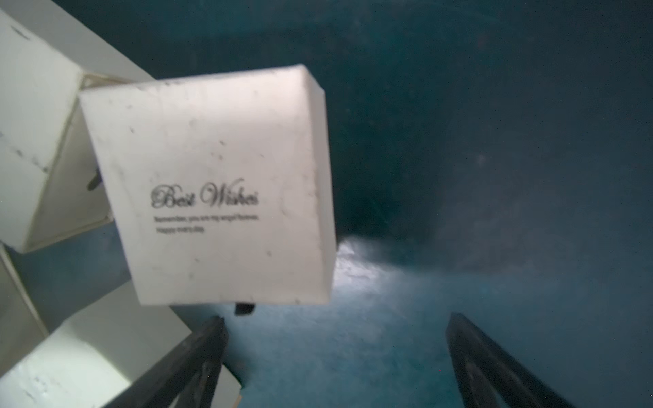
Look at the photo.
Q: lateral offset of the small box located at (x=212, y=148) from the end effector's fingertips. Left 3.7 centimeters
How far is the small box located at (x=212, y=148) beyond where the jaws currently end, along the gripper axis? ~0.8 centimeters
